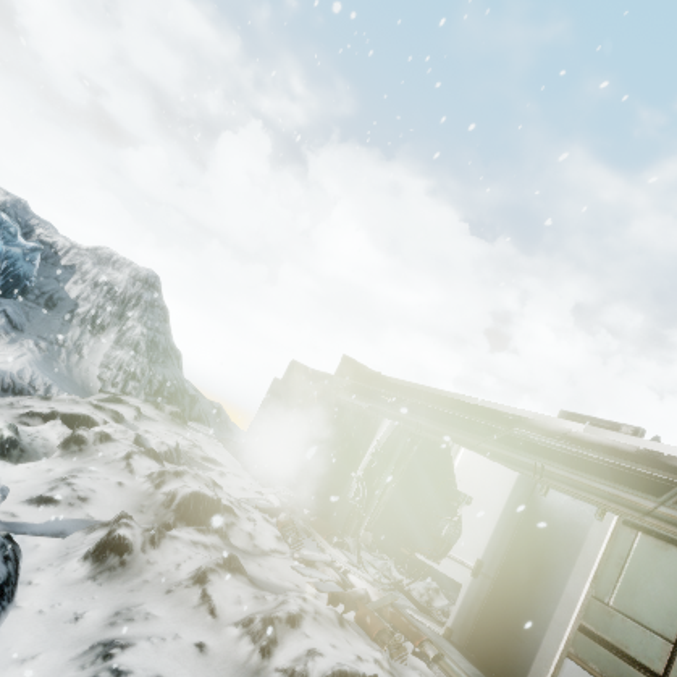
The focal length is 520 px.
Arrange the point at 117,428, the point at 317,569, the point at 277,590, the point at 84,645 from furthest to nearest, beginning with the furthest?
the point at 117,428
the point at 317,569
the point at 277,590
the point at 84,645

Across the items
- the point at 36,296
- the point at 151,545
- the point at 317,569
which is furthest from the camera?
the point at 36,296

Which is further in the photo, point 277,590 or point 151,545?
point 277,590

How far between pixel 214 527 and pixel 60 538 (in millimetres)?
2103

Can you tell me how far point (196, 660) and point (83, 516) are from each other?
4.00 meters

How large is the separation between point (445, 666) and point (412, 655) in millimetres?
521

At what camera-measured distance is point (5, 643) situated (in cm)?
504

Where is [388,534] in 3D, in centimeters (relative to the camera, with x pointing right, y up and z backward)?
(172, -668, -1678)

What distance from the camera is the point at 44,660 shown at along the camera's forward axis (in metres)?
4.81

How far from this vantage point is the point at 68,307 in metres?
20.0

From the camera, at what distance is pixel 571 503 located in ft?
22.8

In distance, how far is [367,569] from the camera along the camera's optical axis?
916 centimetres

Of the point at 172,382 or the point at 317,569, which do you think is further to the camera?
the point at 172,382

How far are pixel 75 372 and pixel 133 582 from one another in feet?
44.2

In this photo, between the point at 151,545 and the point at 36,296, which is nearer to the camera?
the point at 151,545

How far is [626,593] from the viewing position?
559 centimetres

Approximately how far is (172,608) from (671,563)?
224 inches

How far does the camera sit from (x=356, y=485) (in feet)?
35.4

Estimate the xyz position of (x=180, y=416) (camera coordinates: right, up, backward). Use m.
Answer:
(-5.27, -2.75, -17.73)

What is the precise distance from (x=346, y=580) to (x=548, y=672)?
10.9 feet

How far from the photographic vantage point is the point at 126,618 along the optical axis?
550 cm

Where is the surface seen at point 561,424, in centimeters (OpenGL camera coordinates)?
(515, -203, -1137)

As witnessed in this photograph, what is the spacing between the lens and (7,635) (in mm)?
5171
